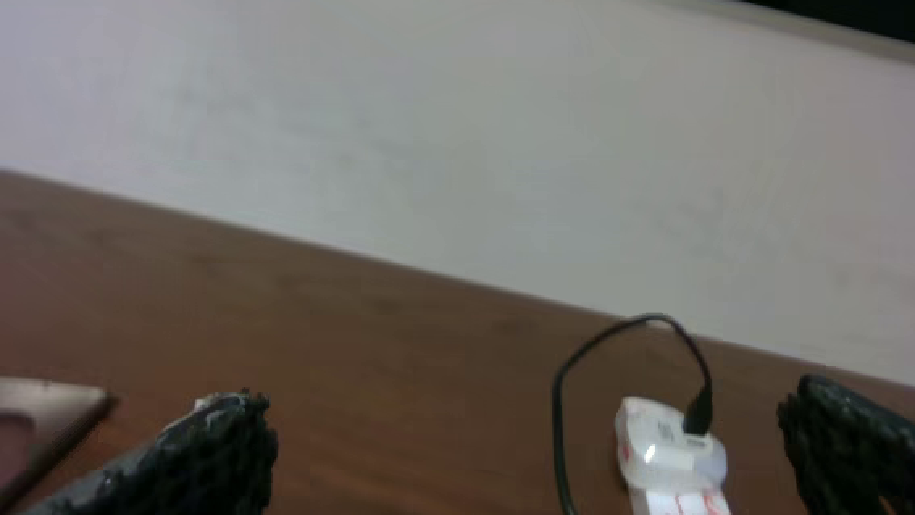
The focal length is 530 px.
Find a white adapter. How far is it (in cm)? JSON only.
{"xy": [672, 462], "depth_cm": 34.1}
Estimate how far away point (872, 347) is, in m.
0.64
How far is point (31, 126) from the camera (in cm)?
62.4
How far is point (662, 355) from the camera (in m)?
0.59
